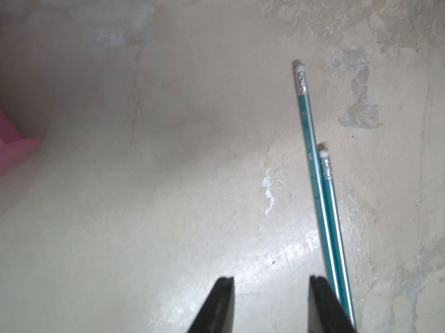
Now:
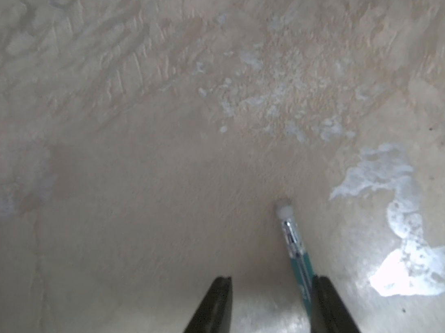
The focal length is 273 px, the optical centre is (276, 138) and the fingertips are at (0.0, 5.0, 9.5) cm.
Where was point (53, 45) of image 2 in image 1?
out of view
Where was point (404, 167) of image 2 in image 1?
[362, 60]
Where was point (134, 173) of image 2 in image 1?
[211, 33]
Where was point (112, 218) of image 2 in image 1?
[192, 59]
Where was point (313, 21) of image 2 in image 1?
out of view
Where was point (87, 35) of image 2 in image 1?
out of view
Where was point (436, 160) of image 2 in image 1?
[378, 59]
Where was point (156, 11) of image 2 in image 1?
out of view
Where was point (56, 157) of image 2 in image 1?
[158, 13]
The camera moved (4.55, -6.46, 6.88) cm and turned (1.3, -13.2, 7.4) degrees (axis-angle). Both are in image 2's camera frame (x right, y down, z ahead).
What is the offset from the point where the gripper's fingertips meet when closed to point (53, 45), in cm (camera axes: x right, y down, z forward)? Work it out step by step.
In image 1: out of view, so can't triangulate
Depth ≈ 10.3 cm
Right of the camera ≈ -8.4 cm
Down from the camera ≈ -3.3 cm
Offset = (right, down, depth) - fingertips = (-8.4, -3.3, 10.3) - (0.0, 5.0, 9.5) = (-8.4, -8.3, 0.8) cm
Between the fingers? no
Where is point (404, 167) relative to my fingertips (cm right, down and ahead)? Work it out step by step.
In image 1: (362, 60)
Lens distortion: small, but non-square pixels can throw off triangulation
Depth ≈ 9.8 cm
Right of the camera = (x - centre x) × depth / focal length = (404 - 276) × 9.8 / 273 = 4.6 cm
Down from the camera = (y - centre y) × depth / focal length = (167 - 138) × 9.8 / 273 = 1.0 cm
Offset = (right, down, depth) - fingertips = (4.6, 1.0, 9.8) - (0.0, 5.0, 9.5) = (4.6, -4.0, 0.3) cm
Between the fingers? no
